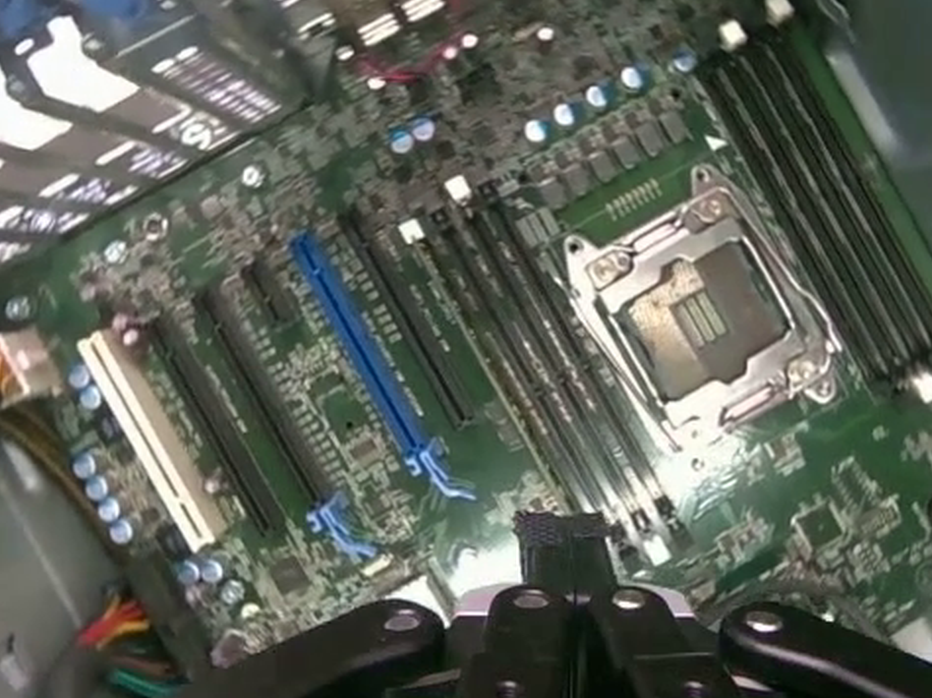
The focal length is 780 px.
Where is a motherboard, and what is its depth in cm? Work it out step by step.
Position in the image: (598, 262)
Edges: (152, 563), (880, 169)
Size in pixels = sqrt((880 - 152)**2 + (563 - 169)**2) = 828 px
True size ~ 31.2 cm
Distance from the camera = focal length * true size / size in pixels = 780 * 31.2 / 828 = 29.4 cm
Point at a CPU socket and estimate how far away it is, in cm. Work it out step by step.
Position in the image: (695, 303)
Edges: (620, 370), (787, 260)
Size in pixels = sqrt((787 - 620)**2 + (370 - 260)**2) = 200 px
True size ~ 7.6 cm
Distance from the camera = focal length * true size / size in pixels = 780 * 7.6 / 200 = 29.6 cm
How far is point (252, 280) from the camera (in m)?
0.283
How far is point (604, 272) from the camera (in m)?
0.290
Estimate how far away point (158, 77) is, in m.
0.203
